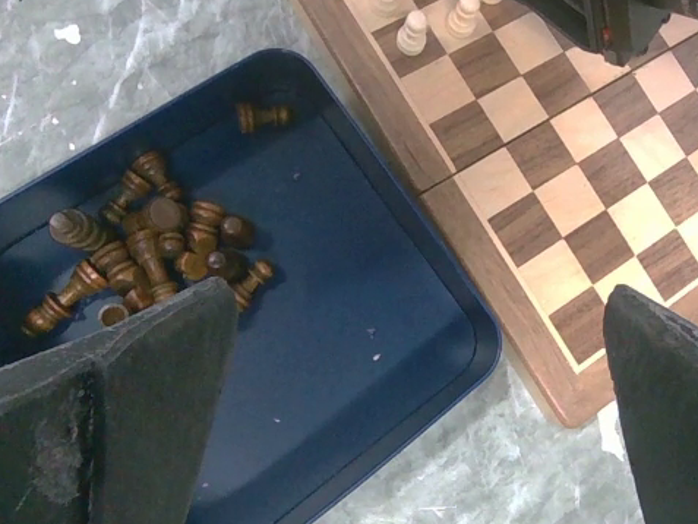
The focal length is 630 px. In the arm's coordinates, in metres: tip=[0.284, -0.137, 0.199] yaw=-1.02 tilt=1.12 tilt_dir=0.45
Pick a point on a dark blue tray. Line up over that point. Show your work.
Dark blue tray: pixel (369, 340)
Where the gripper would land: (359, 328)
Error right in the image ≈ 0.006 m
Error up in the image ≈ -0.006 m
Image right, in the arm's axes = (cos(yaw), sin(yaw)) = (cos(-1.02), sin(-1.02)) = (0.523, -0.852)
Image up, in the arm's axes = (-sin(yaw), cos(yaw)) = (0.852, 0.523)
Move = error right × image right + error up × image up = 0.006 × (0.523, -0.852) + (-0.006) × (0.852, 0.523) = (-0.002, -0.008) m
Goal = tip + move = (0.284, -0.137) + (-0.002, -0.008) = (0.282, -0.145) m
Length of the move = √((-0.002)² + (-0.008)²) = 0.008 m
Lined up before moving (within 0.02 m)? 0.008 < 0.02, so yes
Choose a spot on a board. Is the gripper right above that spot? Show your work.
Board: pixel (657, 176)
Where the gripper would land: (359, 328)
Error right in the image ≈ 0.163 m
Error up in the image ≈ 0.088 m
Image right, in the arm's axes = (cos(yaw), sin(yaw)) = (cos(-1.02), sin(-1.02)) = (0.523, -0.852)
Image up, in the arm's axes = (-sin(yaw), cos(yaw)) = (0.852, 0.523)
Move = error right × image right + error up × image up = 0.163 × (0.523, -0.852) + 0.088 × (0.852, 0.523) = (0.160, -0.093) m
Goal = tip + move = (0.284, -0.137) + (0.160, -0.093) = (0.444, -0.230) m
Length of the move = √(0.160² + (-0.093)²) = 0.185 m
Lined up (within 0.02 m)? 0.185 ≥ 0.02, so no
